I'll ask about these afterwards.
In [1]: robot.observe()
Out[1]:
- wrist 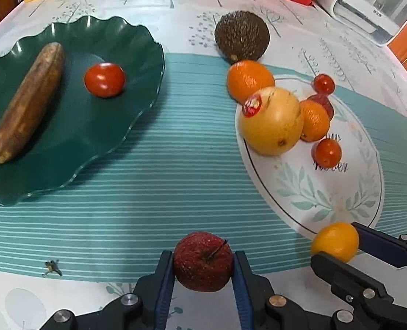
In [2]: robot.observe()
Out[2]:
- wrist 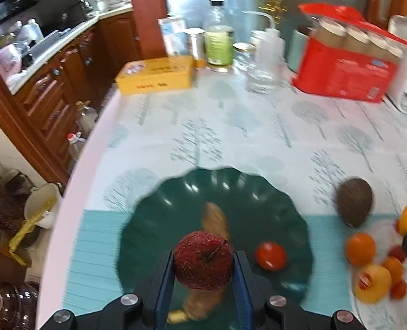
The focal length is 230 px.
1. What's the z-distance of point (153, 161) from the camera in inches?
14.8
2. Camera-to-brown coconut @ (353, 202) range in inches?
9.9
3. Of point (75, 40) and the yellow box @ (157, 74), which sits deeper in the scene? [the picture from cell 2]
point (75, 40)
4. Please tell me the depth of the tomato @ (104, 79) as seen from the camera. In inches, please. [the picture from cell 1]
6.6
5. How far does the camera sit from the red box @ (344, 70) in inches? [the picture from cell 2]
16.1
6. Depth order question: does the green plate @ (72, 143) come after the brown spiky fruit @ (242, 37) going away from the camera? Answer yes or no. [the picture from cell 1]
No.
